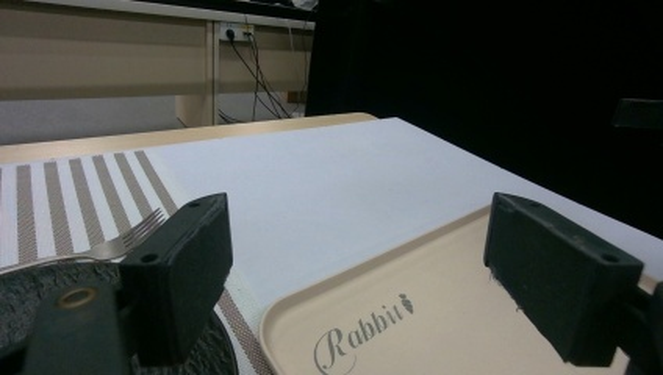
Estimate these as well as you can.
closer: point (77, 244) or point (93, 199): Point (77, 244)
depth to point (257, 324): 9.7 inches
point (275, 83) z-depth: 53.8 inches
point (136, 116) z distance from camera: 77.9 inches
